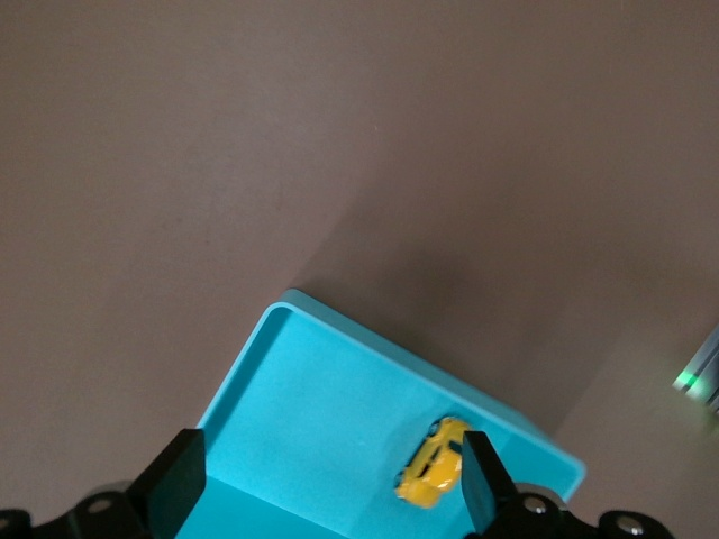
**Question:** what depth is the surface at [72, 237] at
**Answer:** Around 40.8 cm

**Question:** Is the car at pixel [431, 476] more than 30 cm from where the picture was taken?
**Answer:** Yes

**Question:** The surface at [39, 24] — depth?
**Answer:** Around 37.4 cm

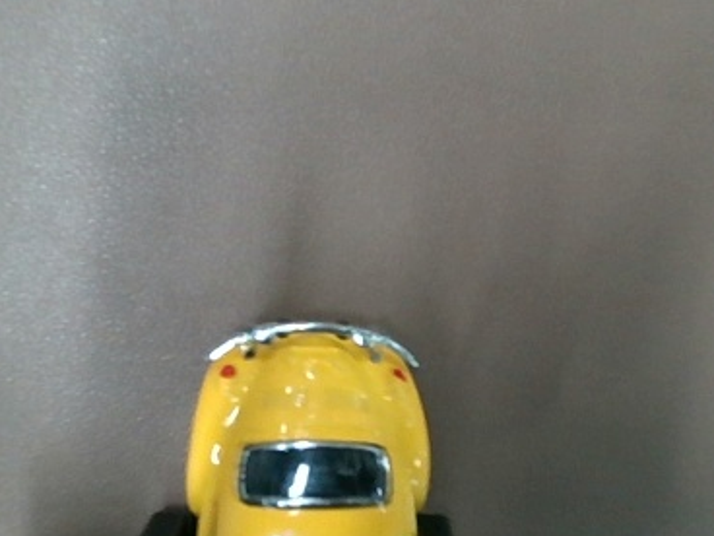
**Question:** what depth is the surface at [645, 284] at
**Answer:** Around 16.6 cm

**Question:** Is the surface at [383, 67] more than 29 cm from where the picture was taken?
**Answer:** No

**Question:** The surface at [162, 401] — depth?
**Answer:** Around 15.5 cm

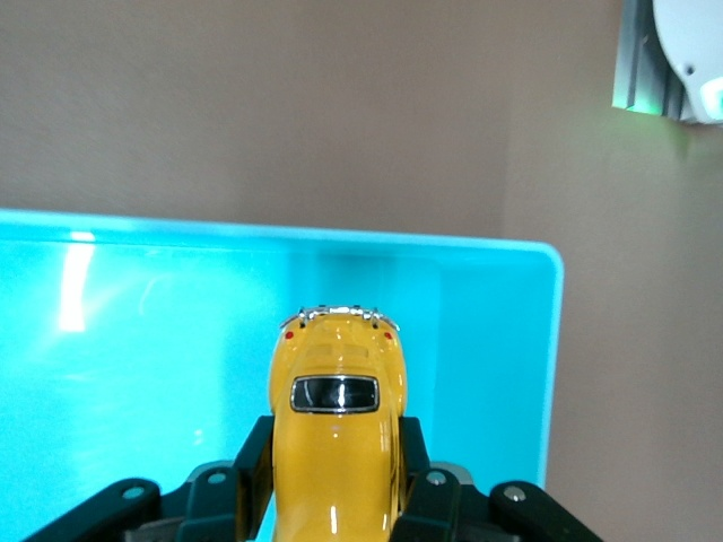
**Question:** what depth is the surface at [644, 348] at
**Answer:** Around 35.8 cm

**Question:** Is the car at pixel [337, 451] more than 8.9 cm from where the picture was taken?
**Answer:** Yes

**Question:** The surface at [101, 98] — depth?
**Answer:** Around 22.6 cm

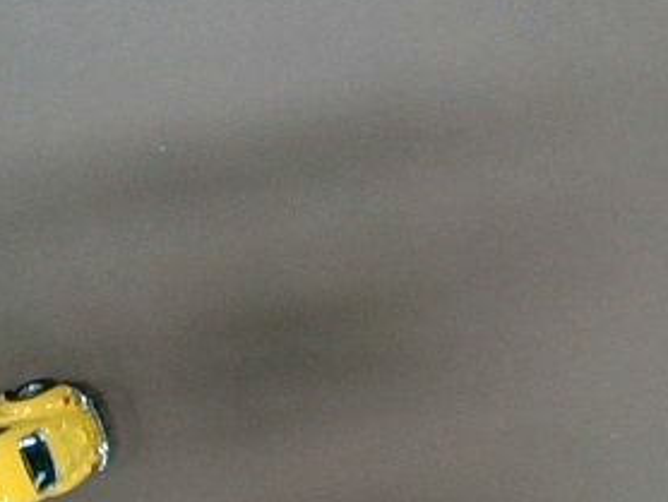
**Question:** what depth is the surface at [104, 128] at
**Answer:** Around 36.7 cm

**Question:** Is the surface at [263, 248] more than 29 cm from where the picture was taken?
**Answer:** Yes

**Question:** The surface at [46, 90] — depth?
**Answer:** Around 36.1 cm

